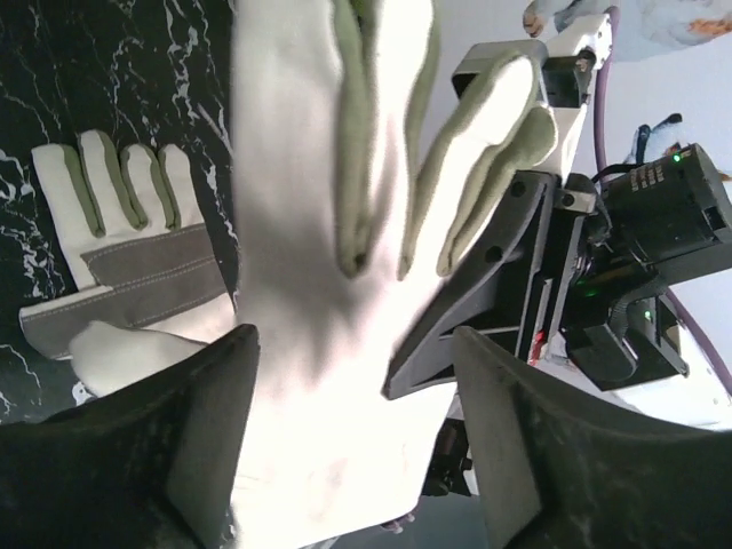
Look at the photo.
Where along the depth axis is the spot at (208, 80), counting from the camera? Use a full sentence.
Along the camera's viewing axis, the spot at (208, 80) is 501 millimetres out.

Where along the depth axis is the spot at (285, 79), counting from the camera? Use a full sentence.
Along the camera's viewing axis, the spot at (285, 79) is 120 millimetres out.

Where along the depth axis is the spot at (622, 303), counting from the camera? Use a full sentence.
Along the camera's viewing axis, the spot at (622, 303) is 282 millimetres out.

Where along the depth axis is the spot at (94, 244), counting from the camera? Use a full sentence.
Along the camera's viewing axis, the spot at (94, 244) is 374 millimetres out.

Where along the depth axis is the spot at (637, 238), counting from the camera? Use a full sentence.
Along the camera's viewing axis, the spot at (637, 238) is 253 millimetres out.

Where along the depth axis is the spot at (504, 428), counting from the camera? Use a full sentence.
Along the camera's viewing axis, the spot at (504, 428) is 95 millimetres out.

